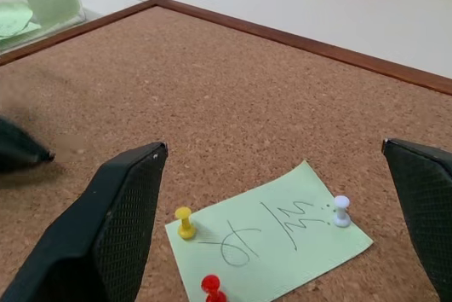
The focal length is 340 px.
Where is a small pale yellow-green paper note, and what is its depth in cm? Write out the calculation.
Position in the image: (269, 245)
Edge pixels: (244, 193), (289, 292)
Apparent span = sqrt((289 - 244)^2 + (292 - 193)^2) = 109 px
True span ≈ 4.8 cm
Depth = focal length * true span / apparent span = 340 * 4.8 / 109 = 15.0 cm
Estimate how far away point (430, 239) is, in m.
0.078
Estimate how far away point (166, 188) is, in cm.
16.6
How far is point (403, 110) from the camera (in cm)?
20.4
